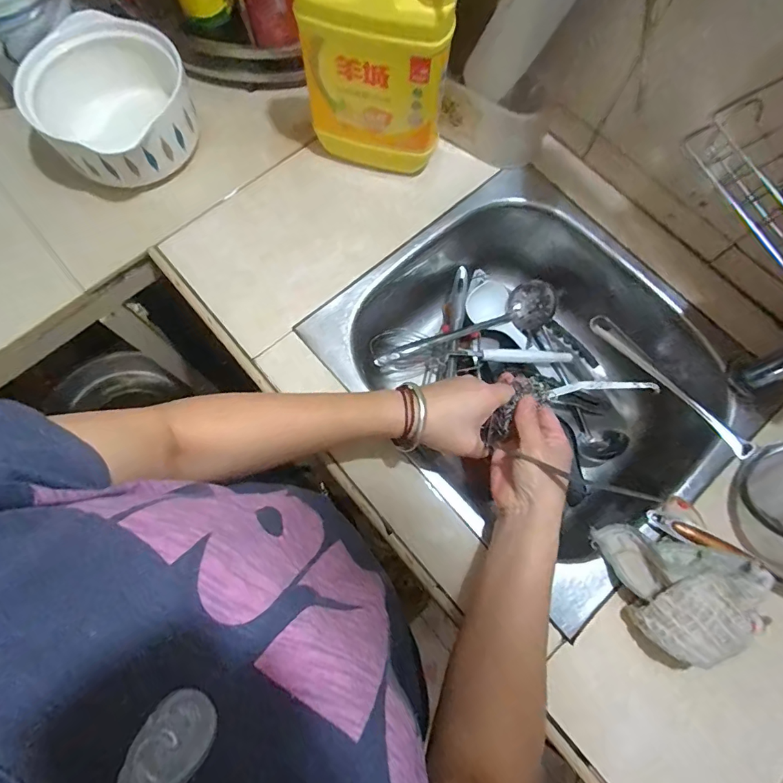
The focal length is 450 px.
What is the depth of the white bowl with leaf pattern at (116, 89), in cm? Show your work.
Endpoints: (13, 99), (191, 99)
Physical span ≈ 21.1 cm
Apparent span = 191 - 13 = 178 px
Distance from the camera = focal length * physical span / apparent span = 450 * 21.1 / 178 = 53.3 cm
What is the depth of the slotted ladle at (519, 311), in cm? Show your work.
Endpoints: (380, 368), (549, 283)
Physical span ≈ 26.1 cm
Apparent span = sqrt((549 - 380)^2 + (368 - 283)^2) = 189 px
Distance from the camera = focal length * physical span / apparent span = 450 * 26.1 / 189 = 62.1 cm
